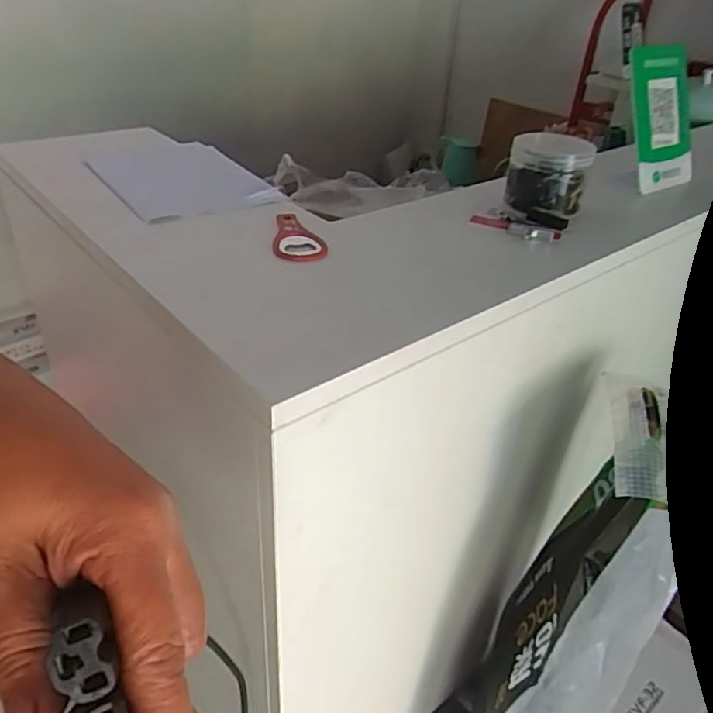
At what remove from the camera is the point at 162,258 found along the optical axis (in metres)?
0.506

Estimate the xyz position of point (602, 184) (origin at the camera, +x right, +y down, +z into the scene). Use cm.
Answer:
(30.5, -21.4, 73.4)

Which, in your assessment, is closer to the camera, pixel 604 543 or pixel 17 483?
pixel 17 483

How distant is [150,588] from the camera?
0.182 m

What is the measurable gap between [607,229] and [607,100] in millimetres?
1598

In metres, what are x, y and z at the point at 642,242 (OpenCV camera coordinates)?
(0.287, -0.114, 0.594)

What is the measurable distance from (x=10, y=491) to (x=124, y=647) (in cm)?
5.9

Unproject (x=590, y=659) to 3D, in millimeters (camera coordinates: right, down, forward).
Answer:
(242, 314, 613)

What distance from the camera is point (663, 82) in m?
0.715

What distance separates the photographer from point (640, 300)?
66.0cm

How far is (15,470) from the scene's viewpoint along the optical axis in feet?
0.607

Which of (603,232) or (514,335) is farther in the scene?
(603,232)

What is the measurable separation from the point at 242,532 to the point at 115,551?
29.6 cm

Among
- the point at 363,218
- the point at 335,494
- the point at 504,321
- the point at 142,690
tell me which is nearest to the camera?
the point at 142,690

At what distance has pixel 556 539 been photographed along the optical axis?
0.741 metres

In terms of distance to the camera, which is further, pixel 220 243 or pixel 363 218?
pixel 363 218

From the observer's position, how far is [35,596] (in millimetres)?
180

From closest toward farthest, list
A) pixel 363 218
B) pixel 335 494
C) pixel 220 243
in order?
pixel 335 494
pixel 220 243
pixel 363 218

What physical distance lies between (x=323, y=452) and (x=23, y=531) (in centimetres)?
22.4

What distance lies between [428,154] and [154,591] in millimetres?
2684

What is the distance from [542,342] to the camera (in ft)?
1.773

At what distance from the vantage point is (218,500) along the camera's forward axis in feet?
1.522

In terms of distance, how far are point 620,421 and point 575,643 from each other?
0.778ft
